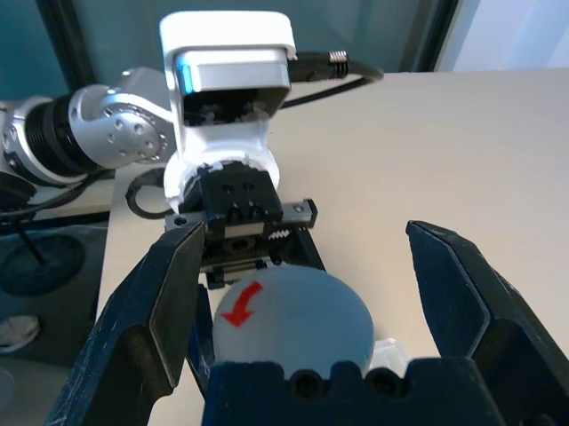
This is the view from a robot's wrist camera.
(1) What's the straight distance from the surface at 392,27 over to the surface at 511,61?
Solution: about 603 mm
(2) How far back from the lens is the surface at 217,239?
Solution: about 175 mm
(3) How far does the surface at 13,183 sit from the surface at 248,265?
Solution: about 234 mm
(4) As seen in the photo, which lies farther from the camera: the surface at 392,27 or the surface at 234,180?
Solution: the surface at 392,27
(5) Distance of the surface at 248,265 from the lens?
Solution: about 199 mm
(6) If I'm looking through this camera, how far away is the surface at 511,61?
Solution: about 1457 mm
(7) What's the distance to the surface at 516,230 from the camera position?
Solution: about 441 mm
